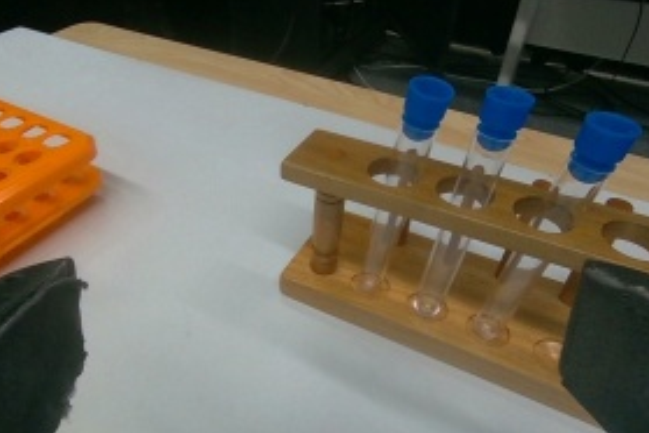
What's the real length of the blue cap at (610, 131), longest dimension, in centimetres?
Estimated 2.2 cm.
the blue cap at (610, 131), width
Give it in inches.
0.6 in wide.
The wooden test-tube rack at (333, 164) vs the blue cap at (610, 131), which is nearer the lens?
Closer: the blue cap
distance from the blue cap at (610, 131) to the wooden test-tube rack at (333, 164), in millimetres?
The distance is about 100 mm.
